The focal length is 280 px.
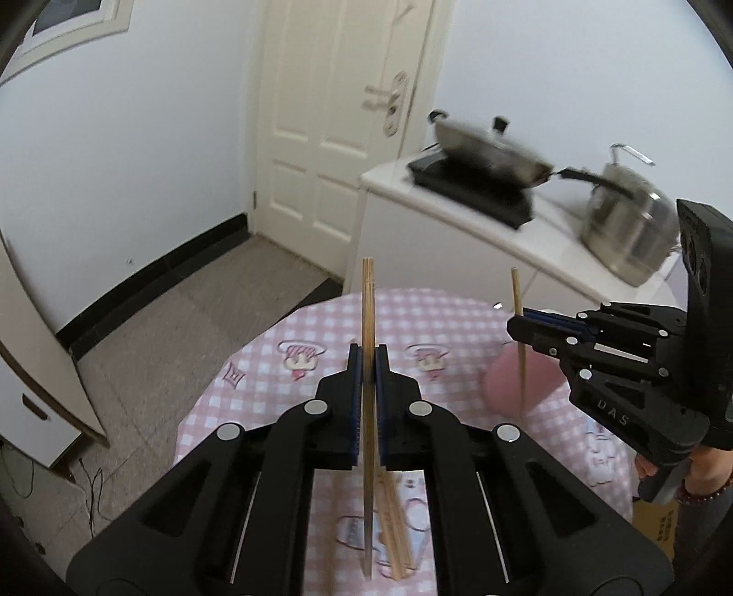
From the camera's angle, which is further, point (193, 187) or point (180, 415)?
point (193, 187)

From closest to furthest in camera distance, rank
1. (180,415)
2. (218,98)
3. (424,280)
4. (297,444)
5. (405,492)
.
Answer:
(297,444), (405,492), (424,280), (180,415), (218,98)

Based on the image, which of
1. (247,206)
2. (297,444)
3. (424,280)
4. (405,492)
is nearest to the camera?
(297,444)

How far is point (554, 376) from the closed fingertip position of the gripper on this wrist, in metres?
0.204

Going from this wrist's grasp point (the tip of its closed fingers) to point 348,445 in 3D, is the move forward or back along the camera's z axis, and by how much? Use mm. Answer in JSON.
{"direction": "back", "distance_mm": 62}

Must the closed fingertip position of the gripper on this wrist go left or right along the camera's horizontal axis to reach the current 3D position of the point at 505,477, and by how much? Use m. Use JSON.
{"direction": "right", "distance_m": 0.035}

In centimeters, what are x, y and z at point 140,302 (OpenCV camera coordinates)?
(-113.9, 10.1, 108.0)

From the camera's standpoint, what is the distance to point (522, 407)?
260 mm

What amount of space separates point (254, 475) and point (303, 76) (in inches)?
52.43

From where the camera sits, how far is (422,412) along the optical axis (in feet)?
0.259

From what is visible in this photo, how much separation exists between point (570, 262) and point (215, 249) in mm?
1648

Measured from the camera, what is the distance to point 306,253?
60.27 inches

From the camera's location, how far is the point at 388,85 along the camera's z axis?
2.751 feet

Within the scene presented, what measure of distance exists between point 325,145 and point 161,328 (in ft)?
3.598

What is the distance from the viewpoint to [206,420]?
0.220 m

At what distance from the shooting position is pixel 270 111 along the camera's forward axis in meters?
1.143

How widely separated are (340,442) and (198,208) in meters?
1.586

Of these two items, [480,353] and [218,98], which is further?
[218,98]

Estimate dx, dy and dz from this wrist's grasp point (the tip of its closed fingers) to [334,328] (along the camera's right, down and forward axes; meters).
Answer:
(-0.042, 0.020, 0.212)

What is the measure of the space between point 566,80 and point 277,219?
59.43 inches

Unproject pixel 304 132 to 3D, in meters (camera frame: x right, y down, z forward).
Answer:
(-0.287, -0.672, 1.125)

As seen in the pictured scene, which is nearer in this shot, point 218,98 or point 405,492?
point 405,492

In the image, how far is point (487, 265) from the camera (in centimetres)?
51.1

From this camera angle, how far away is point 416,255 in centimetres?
58.5

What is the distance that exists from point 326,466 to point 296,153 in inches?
53.39

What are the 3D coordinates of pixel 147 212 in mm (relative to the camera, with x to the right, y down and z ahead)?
(-1053, -336, 1016)

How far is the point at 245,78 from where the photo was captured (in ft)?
3.508
